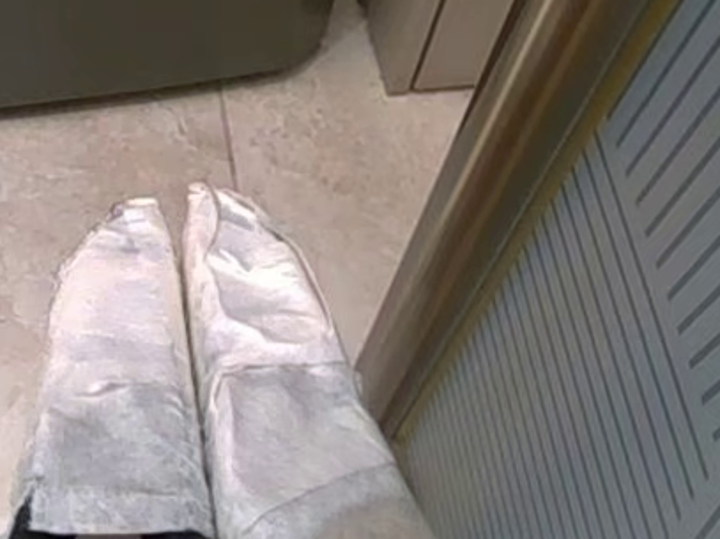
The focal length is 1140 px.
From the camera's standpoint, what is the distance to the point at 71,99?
0.899 meters

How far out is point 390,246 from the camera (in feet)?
2.937

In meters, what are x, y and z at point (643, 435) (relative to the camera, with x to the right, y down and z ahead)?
(0.091, 0.056, 0.414)

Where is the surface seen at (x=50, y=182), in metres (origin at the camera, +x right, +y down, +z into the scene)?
(-0.241, -0.069, 0.864)

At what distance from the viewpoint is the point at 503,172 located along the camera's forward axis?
0.423 m

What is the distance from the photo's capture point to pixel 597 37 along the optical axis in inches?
14.23

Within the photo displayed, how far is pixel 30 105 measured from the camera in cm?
88.6

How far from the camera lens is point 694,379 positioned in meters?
0.381

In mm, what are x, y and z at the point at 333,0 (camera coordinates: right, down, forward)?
(-27, -230, 994)

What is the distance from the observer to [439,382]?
0.610m

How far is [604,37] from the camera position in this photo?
1.195 feet

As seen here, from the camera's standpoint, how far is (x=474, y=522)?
587 millimetres
